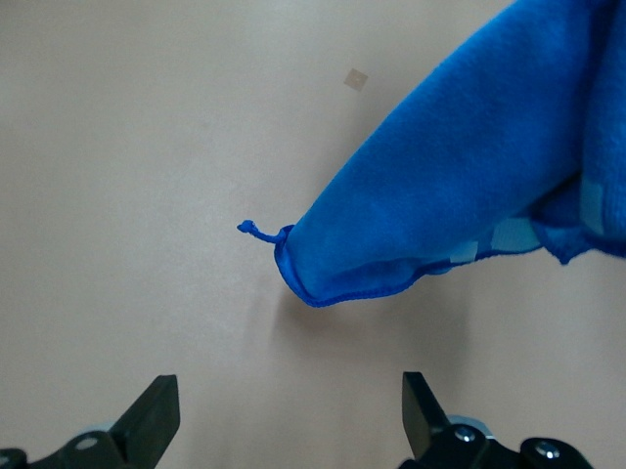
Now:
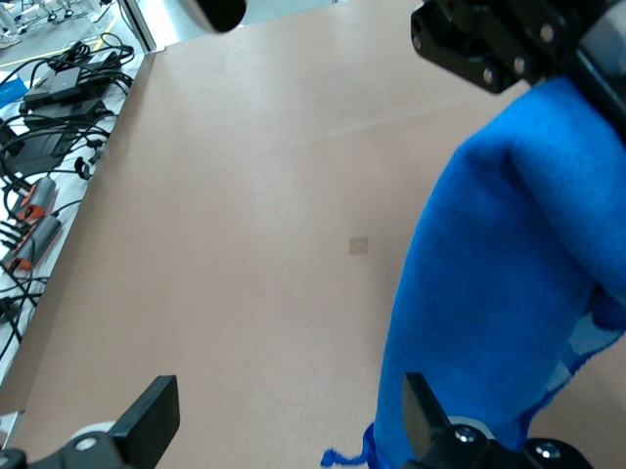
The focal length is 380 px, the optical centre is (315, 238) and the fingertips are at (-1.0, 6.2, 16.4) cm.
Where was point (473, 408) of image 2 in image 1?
[399, 233]
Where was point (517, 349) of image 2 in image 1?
[471, 198]
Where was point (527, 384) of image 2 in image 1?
[453, 234]
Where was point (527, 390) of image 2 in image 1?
[449, 239]
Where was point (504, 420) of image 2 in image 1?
[413, 254]
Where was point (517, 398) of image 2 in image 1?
[439, 240]
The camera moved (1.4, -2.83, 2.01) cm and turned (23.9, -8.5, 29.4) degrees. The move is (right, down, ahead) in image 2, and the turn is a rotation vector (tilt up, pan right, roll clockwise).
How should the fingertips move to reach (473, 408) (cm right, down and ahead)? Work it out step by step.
Same point in image 1: (399, 233)
Lens distortion: small
With the camera's turn undone = (399, 233) rotated by (-23.9, 8.5, -29.4) degrees = (494, 334)
Shift in y = 334 - 408 = -74 px
Pixels from centre = 334 - 238 = 96 px
Depth = (focal length * move down - pixels from centre * move ahead) / shift = (380 * (-2.83) - 96 * 2.01) / (-74) = (-1075.4 - 192.96) / (-74) = -1268.36 / (-74) = 17.1 cm
Right of the camera = (x - centre x) * depth / focal length = (473 - 315) * 17.1 / 380 = 7.1 cm
Down from the camera = (y - centre y) * depth / focal length = (408 - 238) * 17.1 / 380 = 7.7 cm
Offset = (right, down, depth) - fingertips = (7.1, 7.7, 17.1) - (-1.0, 6.2, 16.4) = (8.1, 1.5, 0.7) cm
Between the fingers? no
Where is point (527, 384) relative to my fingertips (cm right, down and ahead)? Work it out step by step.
Same point in image 1: (453, 234)
Lens distortion: small
With the camera's turn undone = (453, 234) rotated by (-23.9, 8.5, -29.4) degrees = (547, 305)
Shift in y = 305 - 384 = -79 px
Pixels from centre = 305 - 238 = 67 px
Depth = (focal length * move down - pixels from centre * move ahead) / shift = (380 * (-2.83) - 67 * 2.01) / (-79) = (-1075.4 - 134.67) / (-79) = -1210.07 / (-79) = 15.3 cm
Right of the camera = (x - centre x) * depth / focal length = (527 - 315) * 15.3 / 380 = 8.5 cm
Down from the camera = (y - centre y) * depth / focal length = (384 - 238) * 15.3 / 380 = 5.9 cm
Offset = (right, down, depth) - fingertips = (8.5, 5.9, 15.3) - (-1.0, 6.2, 16.4) = (9.5, -0.3, -1.1) cm
Between the fingers? no
